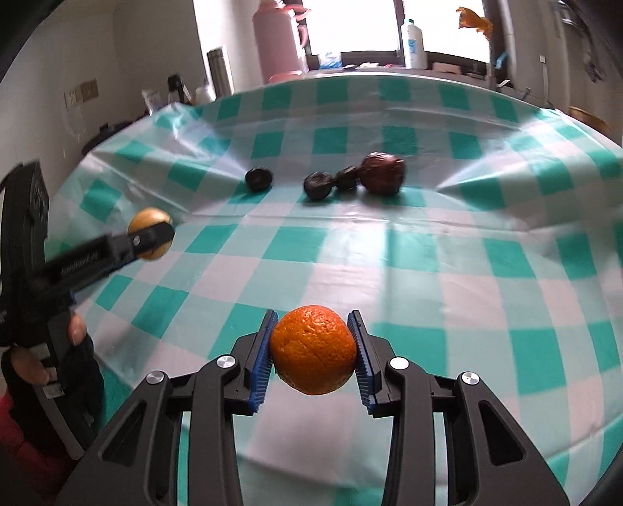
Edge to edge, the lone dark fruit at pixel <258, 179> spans 44 mm.
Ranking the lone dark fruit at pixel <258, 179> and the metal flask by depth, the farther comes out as the metal flask.
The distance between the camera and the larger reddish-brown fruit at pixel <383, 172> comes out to 273 mm.
